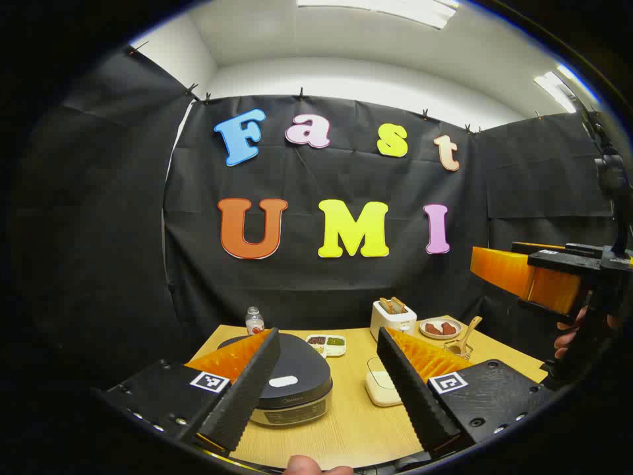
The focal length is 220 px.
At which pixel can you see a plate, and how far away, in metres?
[440, 328], 0.679 metres

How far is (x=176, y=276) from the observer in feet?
2.705

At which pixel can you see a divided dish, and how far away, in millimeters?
[326,345], 641 millimeters

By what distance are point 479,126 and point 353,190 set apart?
106.7cm

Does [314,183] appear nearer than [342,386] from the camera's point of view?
No

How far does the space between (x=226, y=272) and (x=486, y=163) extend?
4.849ft

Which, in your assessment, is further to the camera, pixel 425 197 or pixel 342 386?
pixel 425 197

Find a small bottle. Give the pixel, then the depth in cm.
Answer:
(255,321), 58.8 cm

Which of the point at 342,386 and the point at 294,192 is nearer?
the point at 342,386

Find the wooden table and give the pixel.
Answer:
[351,429]

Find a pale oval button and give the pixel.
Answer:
(283,382)

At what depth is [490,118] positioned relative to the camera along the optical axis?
92.0 cm

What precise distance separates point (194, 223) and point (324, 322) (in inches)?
30.48

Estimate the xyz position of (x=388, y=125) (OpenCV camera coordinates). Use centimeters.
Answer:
(36.5, -68.0, 92.5)

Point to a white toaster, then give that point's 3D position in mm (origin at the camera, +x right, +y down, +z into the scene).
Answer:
[392, 319], at (234, 294, 583)

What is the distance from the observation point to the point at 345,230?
0.917 metres

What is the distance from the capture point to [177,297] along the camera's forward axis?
32.35 inches

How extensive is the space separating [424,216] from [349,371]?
0.823 meters

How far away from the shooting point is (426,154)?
3.019 feet

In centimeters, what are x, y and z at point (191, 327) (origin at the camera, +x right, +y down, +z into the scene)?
(-63.8, 49.7, 82.6)

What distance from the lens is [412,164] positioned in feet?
3.024

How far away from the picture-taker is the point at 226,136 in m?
0.870

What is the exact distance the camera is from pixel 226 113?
2.829 feet
